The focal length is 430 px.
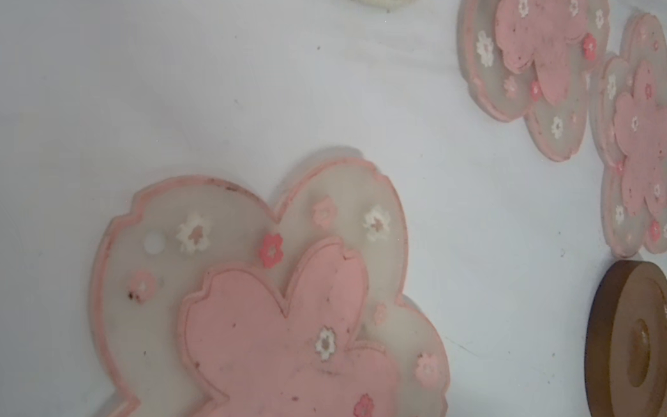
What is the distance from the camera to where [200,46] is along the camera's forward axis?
12.2cm

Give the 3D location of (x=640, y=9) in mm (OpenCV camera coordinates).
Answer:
(198, -126, 360)

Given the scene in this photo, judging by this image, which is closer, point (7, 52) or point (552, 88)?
point (7, 52)

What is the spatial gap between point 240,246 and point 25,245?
6.1 centimetres

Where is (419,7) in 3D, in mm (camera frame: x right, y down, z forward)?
(32, -77, 193)

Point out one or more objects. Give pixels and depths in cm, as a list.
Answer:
- pink flower coaster (272, 371): 14.0 cm

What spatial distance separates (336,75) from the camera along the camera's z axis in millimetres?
161

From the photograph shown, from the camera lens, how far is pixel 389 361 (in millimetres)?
181

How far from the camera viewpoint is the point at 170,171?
4.52 inches

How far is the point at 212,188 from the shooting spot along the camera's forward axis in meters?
0.12

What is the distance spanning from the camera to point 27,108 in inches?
3.47

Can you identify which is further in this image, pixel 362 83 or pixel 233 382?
pixel 362 83

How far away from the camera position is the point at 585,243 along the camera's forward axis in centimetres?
30.2

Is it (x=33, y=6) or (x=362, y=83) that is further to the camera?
(x=362, y=83)

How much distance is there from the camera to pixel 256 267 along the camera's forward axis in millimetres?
136

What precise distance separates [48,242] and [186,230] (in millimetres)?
38

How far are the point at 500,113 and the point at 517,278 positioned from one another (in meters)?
0.08

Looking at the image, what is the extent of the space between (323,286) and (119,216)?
0.253 ft
